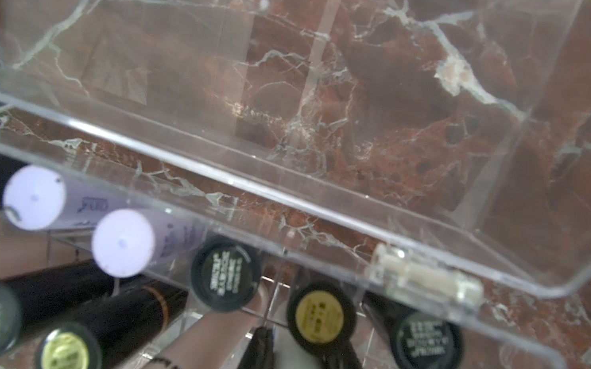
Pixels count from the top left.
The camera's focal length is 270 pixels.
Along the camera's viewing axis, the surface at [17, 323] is 3 inches out.
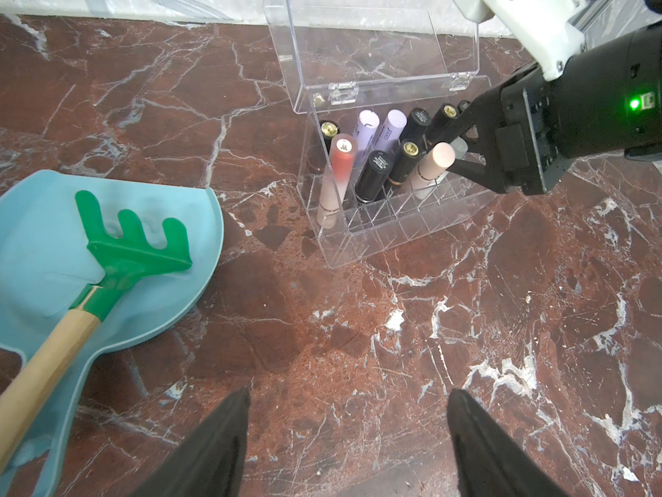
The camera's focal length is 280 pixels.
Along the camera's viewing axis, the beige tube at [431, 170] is 9 inches out.
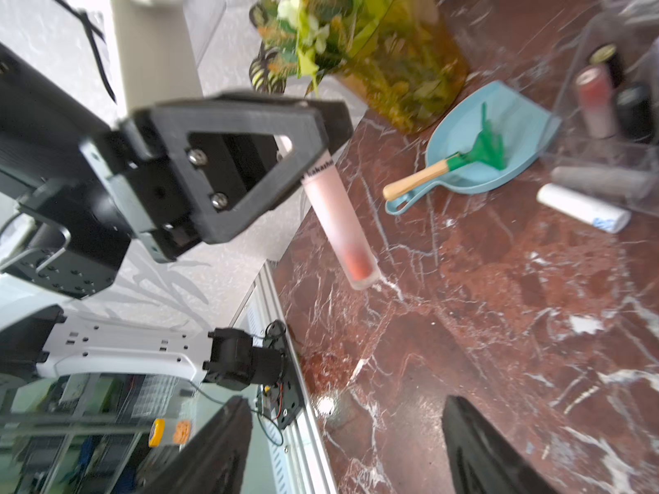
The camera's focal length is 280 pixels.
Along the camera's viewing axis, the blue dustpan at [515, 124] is 13 inches out.
